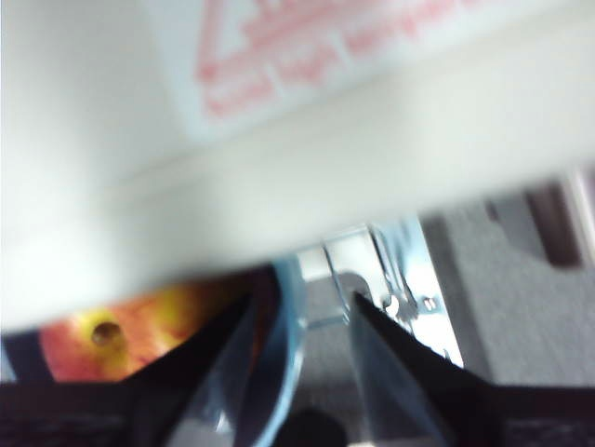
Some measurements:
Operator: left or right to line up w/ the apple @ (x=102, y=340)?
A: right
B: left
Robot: B
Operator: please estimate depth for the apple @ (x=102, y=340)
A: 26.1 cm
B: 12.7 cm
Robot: B
